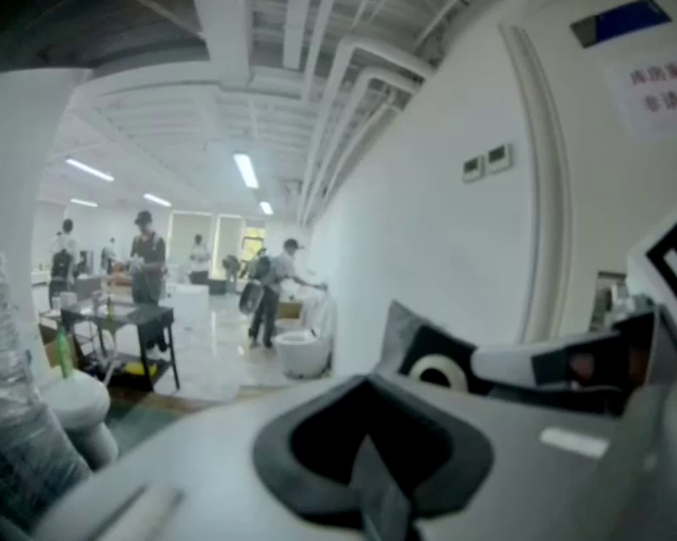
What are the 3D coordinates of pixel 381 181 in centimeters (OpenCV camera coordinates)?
(29.9, -64.4, 135.2)

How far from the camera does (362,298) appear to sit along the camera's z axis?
58.68 inches

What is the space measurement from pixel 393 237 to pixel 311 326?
1859 mm

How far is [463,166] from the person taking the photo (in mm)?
606

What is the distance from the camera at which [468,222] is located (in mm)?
587

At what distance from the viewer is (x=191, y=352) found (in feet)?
7.590

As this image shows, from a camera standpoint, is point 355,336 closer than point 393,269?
No

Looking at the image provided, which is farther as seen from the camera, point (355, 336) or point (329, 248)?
point (329, 248)

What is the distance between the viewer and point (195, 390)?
1615 mm

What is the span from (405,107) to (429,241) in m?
0.994

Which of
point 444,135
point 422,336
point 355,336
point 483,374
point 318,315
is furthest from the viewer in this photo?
point 318,315

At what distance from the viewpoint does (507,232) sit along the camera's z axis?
43.9 cm

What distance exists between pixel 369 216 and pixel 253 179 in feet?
7.156

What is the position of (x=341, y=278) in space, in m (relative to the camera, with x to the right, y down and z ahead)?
(0.034, 0.085, 2.139)

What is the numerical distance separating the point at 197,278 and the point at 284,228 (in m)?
2.481

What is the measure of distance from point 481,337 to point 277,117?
8.123 ft

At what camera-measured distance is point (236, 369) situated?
7.018 ft

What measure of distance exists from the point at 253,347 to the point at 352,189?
254.9 centimetres

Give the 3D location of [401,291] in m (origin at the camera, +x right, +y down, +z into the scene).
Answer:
(0.321, 0.109, 0.986)

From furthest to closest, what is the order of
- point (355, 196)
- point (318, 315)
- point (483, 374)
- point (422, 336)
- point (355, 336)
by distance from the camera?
1. point (318, 315)
2. point (355, 196)
3. point (355, 336)
4. point (422, 336)
5. point (483, 374)

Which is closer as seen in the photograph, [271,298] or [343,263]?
[343,263]

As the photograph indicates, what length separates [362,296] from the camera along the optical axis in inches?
58.81

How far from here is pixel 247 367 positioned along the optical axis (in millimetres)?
2243
